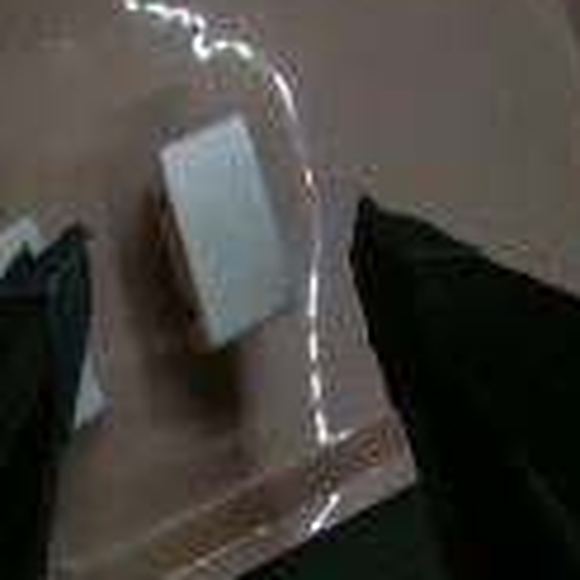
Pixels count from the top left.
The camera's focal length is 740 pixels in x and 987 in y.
* **distance camera to the surface at <323, 346> (m):** 0.21
* **est. distance the surface at <304, 190> to the surface at <294, 422> (m):** 0.05
* **the surface at <181, 473> range from camera (m):** 0.20
* **depth at the surface at <308, 58> (m):** 0.22
